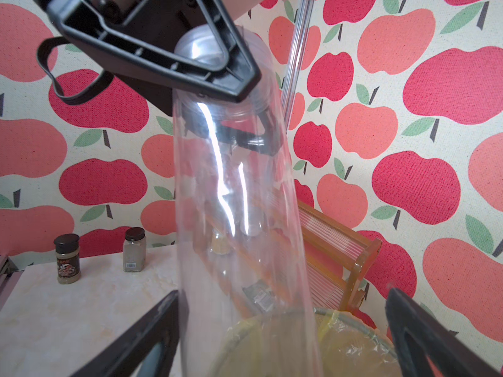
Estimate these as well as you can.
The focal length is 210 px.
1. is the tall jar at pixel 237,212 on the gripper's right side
no
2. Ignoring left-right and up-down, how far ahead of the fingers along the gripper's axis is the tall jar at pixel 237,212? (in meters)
0.012m
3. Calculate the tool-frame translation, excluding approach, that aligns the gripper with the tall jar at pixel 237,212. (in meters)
0.020m to the left, 0.037m up
